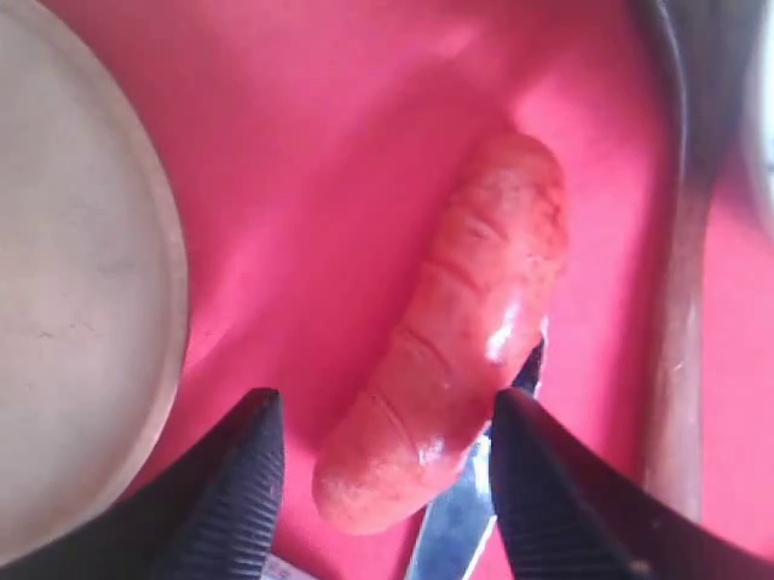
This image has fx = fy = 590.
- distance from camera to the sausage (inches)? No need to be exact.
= 5
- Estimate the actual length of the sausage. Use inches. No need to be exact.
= 4
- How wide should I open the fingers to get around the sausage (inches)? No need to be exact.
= 1
